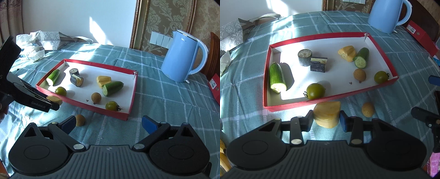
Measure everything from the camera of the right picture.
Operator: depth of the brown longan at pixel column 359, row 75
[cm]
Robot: The depth is 22.0 centimeters.
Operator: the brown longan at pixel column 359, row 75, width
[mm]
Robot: I'd say 33 millimeters.
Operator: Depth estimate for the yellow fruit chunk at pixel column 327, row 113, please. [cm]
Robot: Roughly 13.4 centimeters.
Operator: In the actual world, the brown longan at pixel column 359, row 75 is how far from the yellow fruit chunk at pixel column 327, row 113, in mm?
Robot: My estimate is 129 millimeters.
